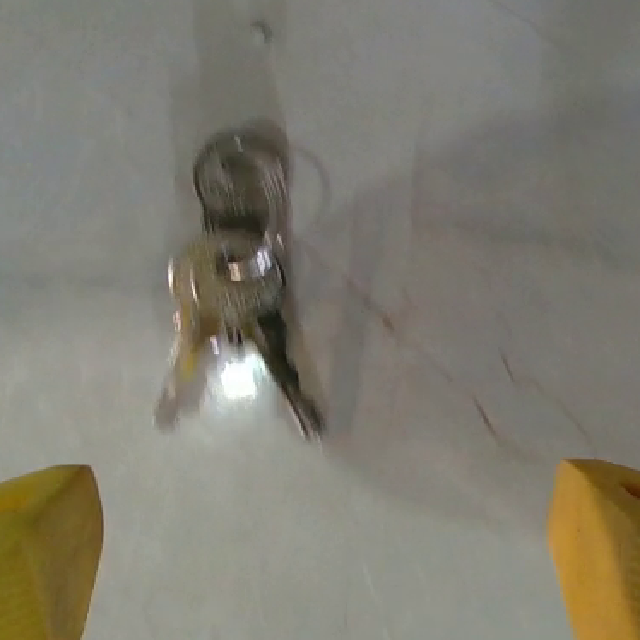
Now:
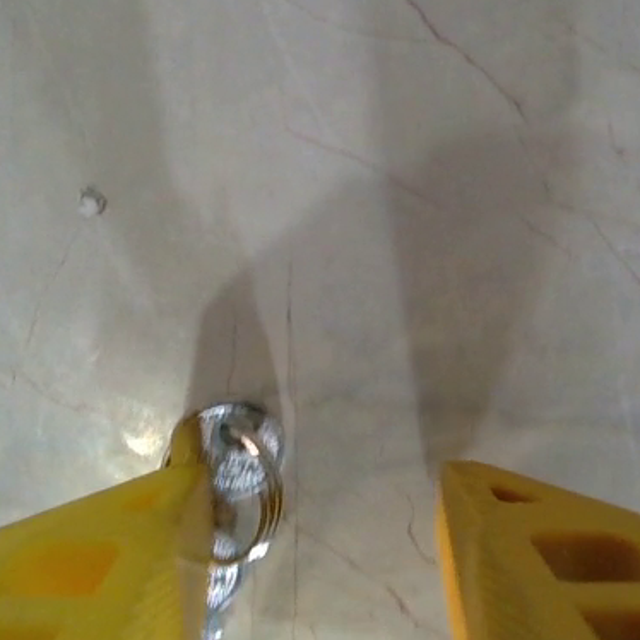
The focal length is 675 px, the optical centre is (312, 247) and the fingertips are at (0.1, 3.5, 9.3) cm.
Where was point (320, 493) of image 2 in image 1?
[426, 310]
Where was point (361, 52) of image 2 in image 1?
out of view
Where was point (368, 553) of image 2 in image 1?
[464, 370]
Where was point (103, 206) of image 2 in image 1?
[269, 36]
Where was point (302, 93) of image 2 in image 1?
out of view
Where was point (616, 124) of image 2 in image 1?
out of view
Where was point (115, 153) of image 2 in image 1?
out of view
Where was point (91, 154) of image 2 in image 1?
out of view
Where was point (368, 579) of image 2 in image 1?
[459, 391]
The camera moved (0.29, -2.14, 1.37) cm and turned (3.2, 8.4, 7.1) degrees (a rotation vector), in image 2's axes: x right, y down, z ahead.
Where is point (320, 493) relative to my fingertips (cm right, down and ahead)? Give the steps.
In image 1: (426, 310)
Lens distortion: small
Corrected for the turn = (426, 310) rotated by (-3.2, -8.4, -7.1) degrees = (336, 339)
Parallax in y = 339 - 493 = -154 px
Pixels from centre = 339 - 247 = 92 px
Depth = (focal length * move down - pixels from centre * move ahead) / parallax = (675 * (-2.14) - 92 * 1.37) / (-154) = (-1444.5 - 126.04) / (-154) = -1570.54 / (-154) = 10.2 cm
Right of the camera = (x - centre x) * depth / focal length = (320 - 312) * 10.2 / 675 = 0.1 cm
Down from the camera = (y - centre y) * depth / focal length = (493 - 247) * 10.2 / 675 = 3.7 cm
From the fingertips = (right, down, depth) - fingertips = (0.1, 3.7, 10.2) - (0.1, 3.5, 9.3) = (0.0, 0.2, 0.9) cm
Would the fingertips close on that exact spot? maybe
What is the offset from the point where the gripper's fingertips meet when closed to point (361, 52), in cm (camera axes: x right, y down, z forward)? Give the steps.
In image 1: out of view, so can't triangulate
Estimated depth: about 9.2 cm
Right of the camera = (x - centre x) * depth / focal length = (361 - 312) * 9.2 / 675 = 0.7 cm
Down from the camera = (y - centre y) * depth / focal length = (52 - 247) * 9.2 / 675 = -2.7 cm
From the fingertips = (right, down, depth) - fingertips = (0.7, -2.7, 9.2) - (0.1, 3.5, 9.3) = (0.6, -6.2, -0.1) cm
Would the fingertips close on that exact spot? no
